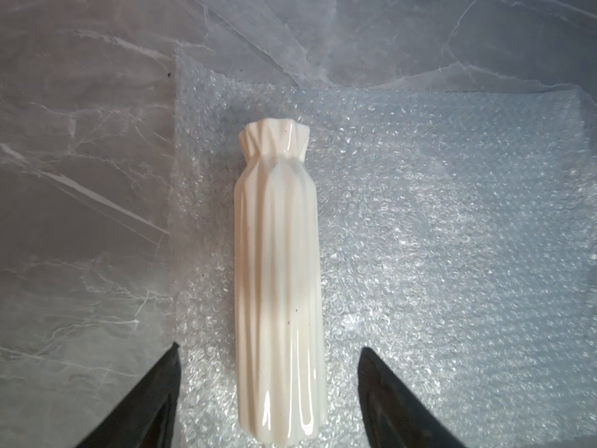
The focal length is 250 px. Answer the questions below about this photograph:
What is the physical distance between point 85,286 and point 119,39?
0.194 m

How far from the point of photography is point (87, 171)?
0.596 feet

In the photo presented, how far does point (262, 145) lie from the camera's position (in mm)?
168

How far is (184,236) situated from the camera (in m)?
0.194

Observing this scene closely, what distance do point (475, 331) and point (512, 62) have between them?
264 mm

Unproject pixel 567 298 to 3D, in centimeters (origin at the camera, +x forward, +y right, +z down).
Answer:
(27.0, 25.6, 6.7)

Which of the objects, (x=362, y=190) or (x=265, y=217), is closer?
(x=265, y=217)

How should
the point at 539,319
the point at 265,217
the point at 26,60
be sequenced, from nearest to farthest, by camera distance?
1. the point at 265,217
2. the point at 26,60
3. the point at 539,319

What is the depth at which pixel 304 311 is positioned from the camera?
157 millimetres

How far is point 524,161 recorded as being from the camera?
27.7 centimetres

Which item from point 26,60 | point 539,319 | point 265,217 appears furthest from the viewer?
point 539,319

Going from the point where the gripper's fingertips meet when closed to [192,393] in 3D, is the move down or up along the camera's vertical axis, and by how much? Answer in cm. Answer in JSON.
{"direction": "down", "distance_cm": 7.1}

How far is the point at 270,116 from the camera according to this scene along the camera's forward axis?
220mm

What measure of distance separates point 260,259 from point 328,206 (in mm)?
93

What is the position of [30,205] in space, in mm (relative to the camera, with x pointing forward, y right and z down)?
(170, -205, -13)

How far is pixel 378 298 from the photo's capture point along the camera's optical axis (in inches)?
8.88

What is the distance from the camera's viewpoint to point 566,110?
29.8 cm

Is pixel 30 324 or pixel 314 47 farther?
pixel 314 47

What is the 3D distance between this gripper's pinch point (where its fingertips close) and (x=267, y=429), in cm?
7.8

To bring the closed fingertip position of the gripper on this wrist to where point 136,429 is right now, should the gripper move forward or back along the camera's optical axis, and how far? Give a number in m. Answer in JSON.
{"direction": "back", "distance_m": 0.035}

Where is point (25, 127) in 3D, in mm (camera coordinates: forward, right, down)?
(174, -215, -71)

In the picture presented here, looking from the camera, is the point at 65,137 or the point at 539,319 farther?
the point at 539,319

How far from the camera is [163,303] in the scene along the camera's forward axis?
185 mm

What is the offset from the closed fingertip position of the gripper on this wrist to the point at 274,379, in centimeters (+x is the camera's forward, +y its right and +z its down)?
(5.1, -0.5, 3.6)

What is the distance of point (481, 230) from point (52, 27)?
1.357ft

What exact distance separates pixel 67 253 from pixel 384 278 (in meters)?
0.256
